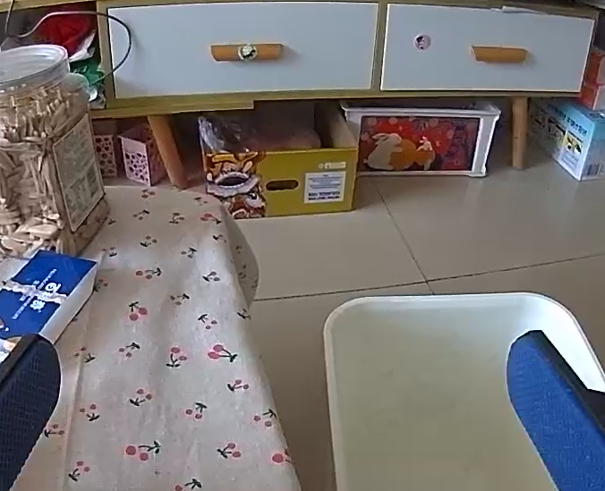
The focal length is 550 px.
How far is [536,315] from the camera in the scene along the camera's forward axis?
0.475 meters

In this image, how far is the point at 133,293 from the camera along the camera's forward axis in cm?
38.3

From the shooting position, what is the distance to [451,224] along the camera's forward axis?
103.9cm

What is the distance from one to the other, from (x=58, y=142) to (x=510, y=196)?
0.986 meters

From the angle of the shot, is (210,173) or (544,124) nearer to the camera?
(210,173)

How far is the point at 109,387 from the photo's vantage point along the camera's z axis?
0.317m

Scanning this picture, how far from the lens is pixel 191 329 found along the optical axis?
1.211 feet

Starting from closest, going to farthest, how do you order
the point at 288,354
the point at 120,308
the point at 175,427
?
the point at 175,427
the point at 120,308
the point at 288,354

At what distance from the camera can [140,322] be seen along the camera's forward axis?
1.190 feet

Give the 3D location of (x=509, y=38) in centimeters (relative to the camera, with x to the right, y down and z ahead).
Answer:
(41.2, -39.9, 97.7)

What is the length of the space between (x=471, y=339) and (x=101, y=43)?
754 millimetres

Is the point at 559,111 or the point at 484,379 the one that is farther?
the point at 559,111

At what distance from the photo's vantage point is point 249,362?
1.150 feet

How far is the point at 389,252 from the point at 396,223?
9.3 cm

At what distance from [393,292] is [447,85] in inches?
17.04

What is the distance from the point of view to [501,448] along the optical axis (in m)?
0.544

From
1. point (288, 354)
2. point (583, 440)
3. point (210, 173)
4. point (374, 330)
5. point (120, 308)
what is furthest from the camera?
point (210, 173)

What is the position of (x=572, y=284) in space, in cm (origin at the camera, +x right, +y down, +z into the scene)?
(48.0, 7.9, 90.3)

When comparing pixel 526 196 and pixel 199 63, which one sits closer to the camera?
pixel 199 63

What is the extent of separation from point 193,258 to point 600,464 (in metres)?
0.380

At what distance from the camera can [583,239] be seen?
101.4 centimetres

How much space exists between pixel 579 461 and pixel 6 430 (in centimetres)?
9.9

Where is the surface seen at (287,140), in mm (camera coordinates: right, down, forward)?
(-29, -209, 1091)
